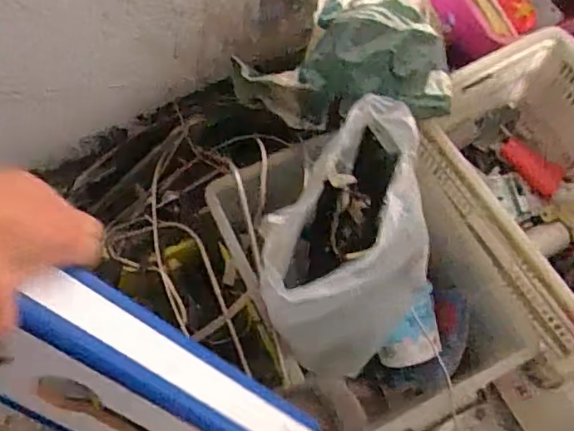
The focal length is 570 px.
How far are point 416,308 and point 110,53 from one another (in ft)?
2.205

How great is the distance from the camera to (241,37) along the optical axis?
1.170 meters

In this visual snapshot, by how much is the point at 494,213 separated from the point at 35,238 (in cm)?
76.8

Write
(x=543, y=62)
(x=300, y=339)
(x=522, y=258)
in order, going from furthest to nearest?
(x=543, y=62), (x=522, y=258), (x=300, y=339)

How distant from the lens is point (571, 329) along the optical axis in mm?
890

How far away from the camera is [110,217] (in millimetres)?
1079

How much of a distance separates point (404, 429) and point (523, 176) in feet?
1.881

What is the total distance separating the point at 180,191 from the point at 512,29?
2.463 feet

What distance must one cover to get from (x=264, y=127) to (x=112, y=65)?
29.0 cm

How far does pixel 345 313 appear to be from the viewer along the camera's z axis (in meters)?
0.770

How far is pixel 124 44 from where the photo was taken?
96.6 cm

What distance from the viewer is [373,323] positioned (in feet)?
2.685

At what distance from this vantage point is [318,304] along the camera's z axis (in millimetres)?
739

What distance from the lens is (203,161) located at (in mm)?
1078

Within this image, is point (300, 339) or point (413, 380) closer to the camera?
point (300, 339)

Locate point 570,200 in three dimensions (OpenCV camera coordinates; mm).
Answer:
(543, -30, 1092)

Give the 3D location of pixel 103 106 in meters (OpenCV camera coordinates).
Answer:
(-0.363, -0.216, 1.126)

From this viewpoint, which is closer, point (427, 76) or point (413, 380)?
point (427, 76)

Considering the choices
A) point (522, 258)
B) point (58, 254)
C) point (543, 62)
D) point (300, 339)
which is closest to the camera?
point (58, 254)

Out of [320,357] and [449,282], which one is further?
[449,282]

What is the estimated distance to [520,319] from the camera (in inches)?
37.04

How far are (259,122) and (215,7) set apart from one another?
0.227 m

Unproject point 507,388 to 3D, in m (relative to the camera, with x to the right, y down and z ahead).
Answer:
(0.427, 0.337, 1.105)
